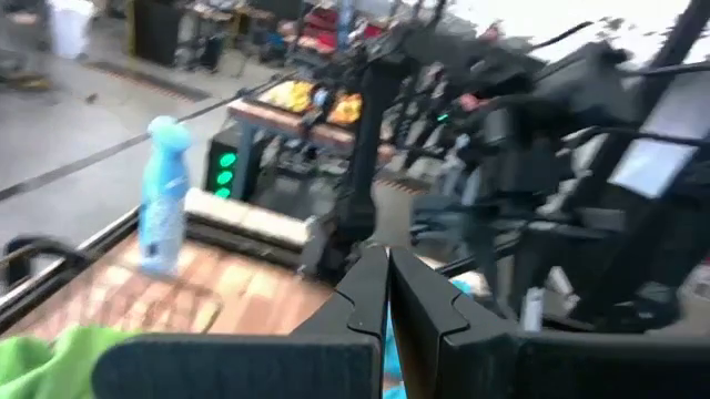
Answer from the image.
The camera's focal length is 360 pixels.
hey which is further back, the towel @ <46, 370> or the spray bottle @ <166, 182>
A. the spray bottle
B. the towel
A. the spray bottle
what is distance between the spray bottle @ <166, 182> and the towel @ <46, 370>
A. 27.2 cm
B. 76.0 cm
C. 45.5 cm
A. 27.2 cm
